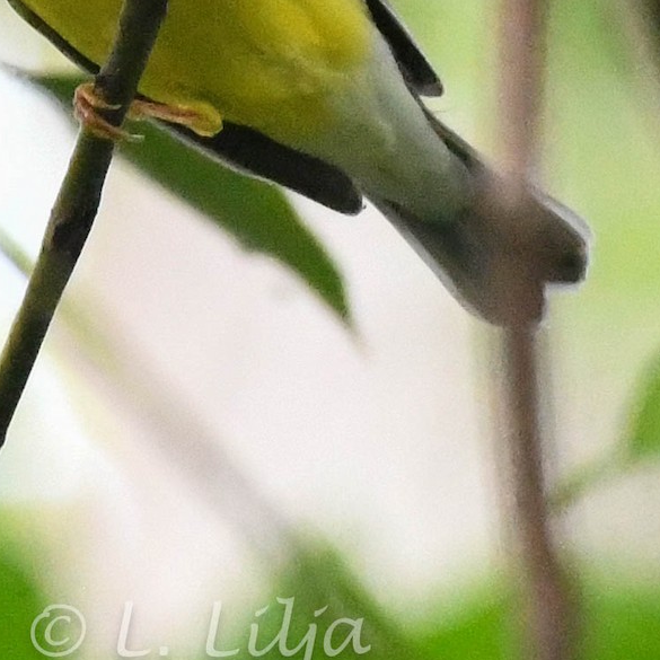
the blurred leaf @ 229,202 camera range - 36.6cm
